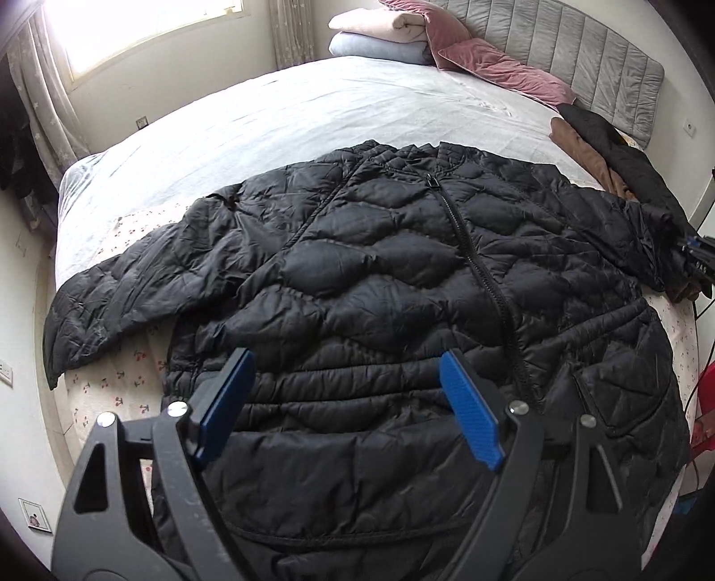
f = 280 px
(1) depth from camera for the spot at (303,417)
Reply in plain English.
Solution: Maybe 169 mm.
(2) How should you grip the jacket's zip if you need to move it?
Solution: Pinch the pull tab gently and keep fabric clear of the teeth.
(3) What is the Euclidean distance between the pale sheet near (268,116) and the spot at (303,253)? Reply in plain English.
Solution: ~495 mm
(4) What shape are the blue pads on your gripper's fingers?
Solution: Flat, elongated rectangles
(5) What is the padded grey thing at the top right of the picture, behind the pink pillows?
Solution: It is a grey, quilted headboard at the end of the bed.
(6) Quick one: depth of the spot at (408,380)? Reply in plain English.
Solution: Its depth is about 183 mm.
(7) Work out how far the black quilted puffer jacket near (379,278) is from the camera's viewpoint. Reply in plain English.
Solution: The camera is 226 mm from the black quilted puffer jacket near (379,278).
